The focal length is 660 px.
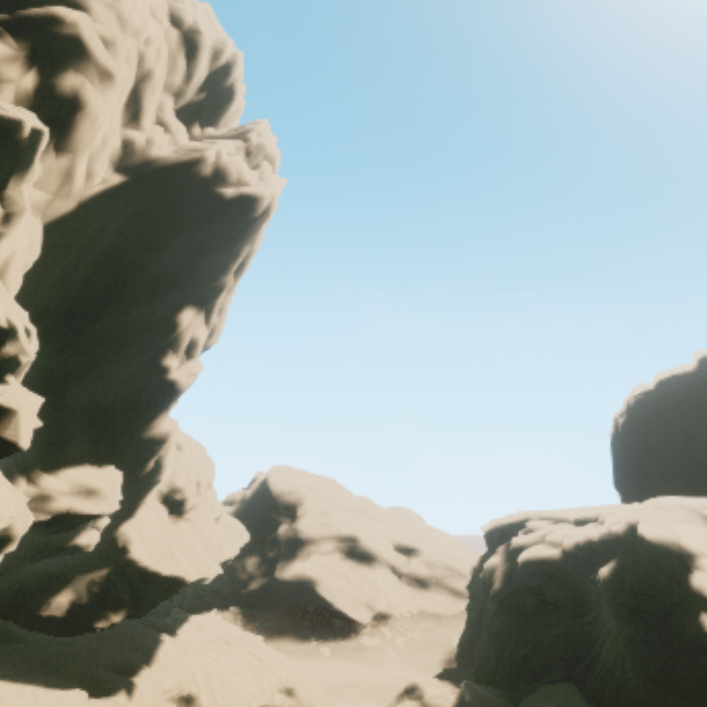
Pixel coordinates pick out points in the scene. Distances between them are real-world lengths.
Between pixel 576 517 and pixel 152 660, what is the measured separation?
28949mm

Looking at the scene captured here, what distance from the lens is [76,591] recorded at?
41866mm

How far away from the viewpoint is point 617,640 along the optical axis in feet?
117

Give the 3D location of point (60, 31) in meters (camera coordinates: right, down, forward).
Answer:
(-11.77, -12.95, 24.55)

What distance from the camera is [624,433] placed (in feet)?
201

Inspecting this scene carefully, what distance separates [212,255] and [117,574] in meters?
20.4

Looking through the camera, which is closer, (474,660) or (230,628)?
(474,660)

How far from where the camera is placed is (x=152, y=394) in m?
41.6

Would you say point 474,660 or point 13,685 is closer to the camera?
point 13,685

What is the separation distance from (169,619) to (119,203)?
48.3m

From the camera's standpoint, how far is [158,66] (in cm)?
3194

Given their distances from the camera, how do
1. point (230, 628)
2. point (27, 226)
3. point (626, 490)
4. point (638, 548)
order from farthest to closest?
1. point (230, 628)
2. point (626, 490)
3. point (638, 548)
4. point (27, 226)

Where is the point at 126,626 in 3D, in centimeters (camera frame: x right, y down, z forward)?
(-1582, 1825, 4972)

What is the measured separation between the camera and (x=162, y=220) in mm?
34636

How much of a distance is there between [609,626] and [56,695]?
28.8m

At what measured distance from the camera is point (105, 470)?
3809 cm

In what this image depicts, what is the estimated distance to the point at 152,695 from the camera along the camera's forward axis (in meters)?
42.2

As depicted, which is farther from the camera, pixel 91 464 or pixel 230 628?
pixel 230 628

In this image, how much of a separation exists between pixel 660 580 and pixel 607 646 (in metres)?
6.54

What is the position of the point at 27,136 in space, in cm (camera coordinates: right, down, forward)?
(-944, -637, 1826)

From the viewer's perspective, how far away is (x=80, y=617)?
4084 cm

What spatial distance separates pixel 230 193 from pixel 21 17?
47.1 feet

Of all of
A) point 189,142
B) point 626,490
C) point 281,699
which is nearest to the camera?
point 189,142
